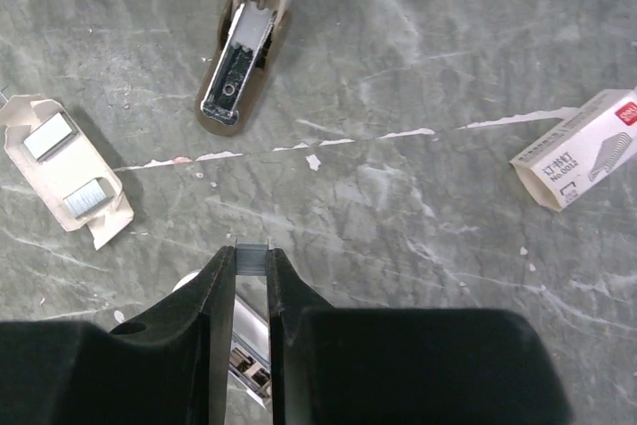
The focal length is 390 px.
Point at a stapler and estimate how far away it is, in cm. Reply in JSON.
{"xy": [256, 18], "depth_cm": 18.3}
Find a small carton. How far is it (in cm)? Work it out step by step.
Position in the image: (590, 144)
Opposite edges: (565, 119), (607, 174)
Apparent size = sqrt((607 - 565)^2 + (174 - 119)^2) = 69 px
Physical size ≈ 3.2 cm
Depth = focal length * physical size / apparent size = 390 * 3.2 / 69 = 18.1 cm
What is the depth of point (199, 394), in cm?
6.6
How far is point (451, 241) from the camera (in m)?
0.206
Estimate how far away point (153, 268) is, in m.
0.219
